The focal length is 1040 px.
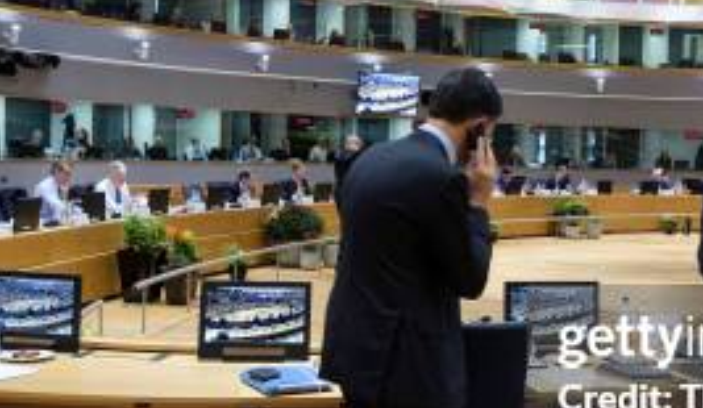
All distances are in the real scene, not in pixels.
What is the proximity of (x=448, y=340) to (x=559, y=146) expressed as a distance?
2487cm

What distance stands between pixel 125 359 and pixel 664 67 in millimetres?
24556

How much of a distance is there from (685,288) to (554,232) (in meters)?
7.81

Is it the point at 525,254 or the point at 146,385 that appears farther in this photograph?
the point at 525,254

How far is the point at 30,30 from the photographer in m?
17.9

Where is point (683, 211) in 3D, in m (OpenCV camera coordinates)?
(6.85, 0.16, 21.37)

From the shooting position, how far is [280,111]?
22.4 metres

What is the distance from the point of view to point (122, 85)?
19607mm

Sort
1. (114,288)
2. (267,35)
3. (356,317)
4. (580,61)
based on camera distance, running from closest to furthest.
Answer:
(356,317) → (114,288) → (267,35) → (580,61)

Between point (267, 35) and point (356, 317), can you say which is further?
point (267, 35)

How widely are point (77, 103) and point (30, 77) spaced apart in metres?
1.35

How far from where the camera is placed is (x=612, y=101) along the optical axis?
2668cm

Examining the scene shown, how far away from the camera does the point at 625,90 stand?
2673 cm

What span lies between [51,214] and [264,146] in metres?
11.8

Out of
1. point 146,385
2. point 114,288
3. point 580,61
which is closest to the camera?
point 146,385

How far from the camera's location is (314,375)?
13.9 feet

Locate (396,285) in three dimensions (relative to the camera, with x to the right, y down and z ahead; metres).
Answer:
(0.12, 0.21, 2.73)

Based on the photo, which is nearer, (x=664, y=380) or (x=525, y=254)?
(x=664, y=380)

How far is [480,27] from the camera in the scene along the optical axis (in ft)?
87.3

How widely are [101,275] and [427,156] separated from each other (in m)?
9.27

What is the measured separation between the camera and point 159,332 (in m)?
9.65

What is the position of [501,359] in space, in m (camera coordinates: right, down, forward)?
(0.52, 0.54, 3.61)

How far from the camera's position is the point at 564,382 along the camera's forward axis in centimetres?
433
